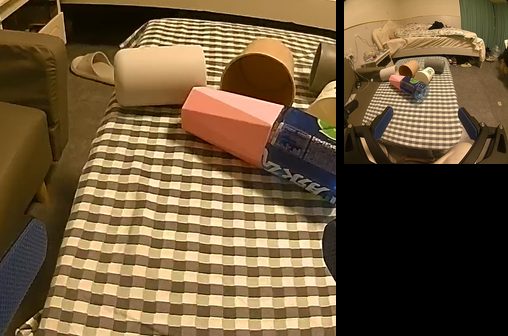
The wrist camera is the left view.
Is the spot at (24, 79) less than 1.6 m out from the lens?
yes
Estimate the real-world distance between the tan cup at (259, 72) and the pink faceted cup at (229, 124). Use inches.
about 3.6 in
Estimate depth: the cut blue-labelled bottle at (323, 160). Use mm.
about 276 mm
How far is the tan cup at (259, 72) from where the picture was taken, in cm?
about 36.3 cm
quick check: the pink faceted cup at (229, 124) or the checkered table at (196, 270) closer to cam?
the checkered table
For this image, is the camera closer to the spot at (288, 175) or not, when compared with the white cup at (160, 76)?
yes
